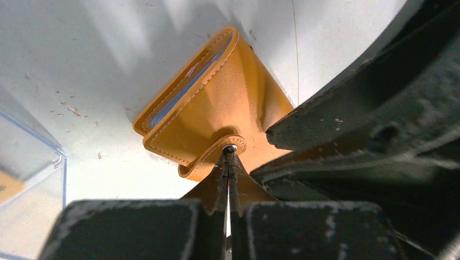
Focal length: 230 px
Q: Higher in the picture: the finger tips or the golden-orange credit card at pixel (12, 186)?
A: the finger tips
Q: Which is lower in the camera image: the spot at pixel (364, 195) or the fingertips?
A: the spot at pixel (364, 195)
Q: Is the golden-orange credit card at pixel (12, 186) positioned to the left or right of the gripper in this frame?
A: left
